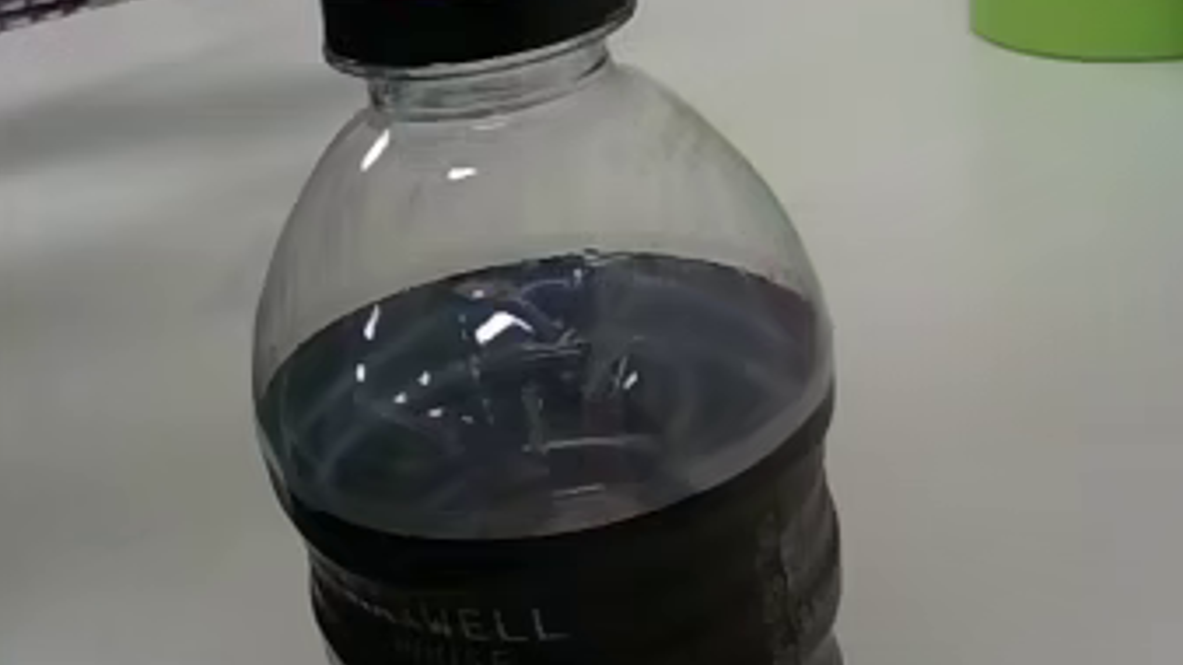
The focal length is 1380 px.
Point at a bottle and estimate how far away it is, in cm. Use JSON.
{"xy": [544, 414], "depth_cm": 14.2}
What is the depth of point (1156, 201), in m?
0.456
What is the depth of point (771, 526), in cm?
15.3
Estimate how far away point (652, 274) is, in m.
0.144
